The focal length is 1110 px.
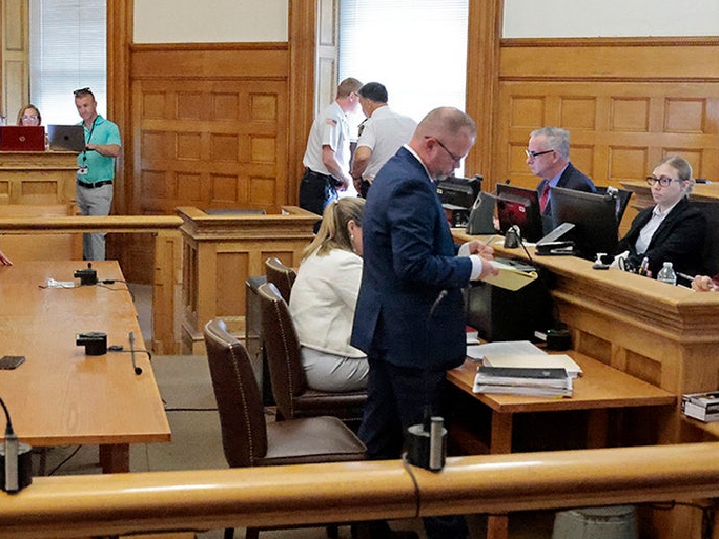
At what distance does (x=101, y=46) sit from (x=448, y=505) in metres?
9.31

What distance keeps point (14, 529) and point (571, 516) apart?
2.01 meters

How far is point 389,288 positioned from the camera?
3.45m

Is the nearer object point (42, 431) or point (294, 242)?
point (42, 431)

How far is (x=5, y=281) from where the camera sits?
4.78 meters

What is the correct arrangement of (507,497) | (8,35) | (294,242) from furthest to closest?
(8,35) → (294,242) → (507,497)

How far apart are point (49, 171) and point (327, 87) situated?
7.38 ft

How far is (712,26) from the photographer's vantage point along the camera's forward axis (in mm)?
7538

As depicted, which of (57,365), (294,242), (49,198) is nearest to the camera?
(57,365)

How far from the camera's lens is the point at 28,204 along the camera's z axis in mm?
8176

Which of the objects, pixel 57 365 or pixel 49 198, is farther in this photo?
pixel 49 198

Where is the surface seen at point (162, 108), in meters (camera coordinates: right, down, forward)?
(-1.67, -1.37, 9.37)

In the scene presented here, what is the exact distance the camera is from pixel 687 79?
25.0 feet

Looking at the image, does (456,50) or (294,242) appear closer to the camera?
(294,242)

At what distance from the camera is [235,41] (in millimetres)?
8986

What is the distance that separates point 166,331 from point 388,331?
3.06 meters

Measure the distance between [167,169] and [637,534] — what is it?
262 inches

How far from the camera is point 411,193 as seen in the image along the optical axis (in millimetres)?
3359

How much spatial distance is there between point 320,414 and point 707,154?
14.6ft

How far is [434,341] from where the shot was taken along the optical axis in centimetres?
343

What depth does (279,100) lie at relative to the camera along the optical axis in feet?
29.0

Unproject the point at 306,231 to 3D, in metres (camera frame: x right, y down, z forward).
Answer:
(-0.30, -0.21, 6.31)

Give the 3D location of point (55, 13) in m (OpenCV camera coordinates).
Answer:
(-2.92, -2.47, 10.53)
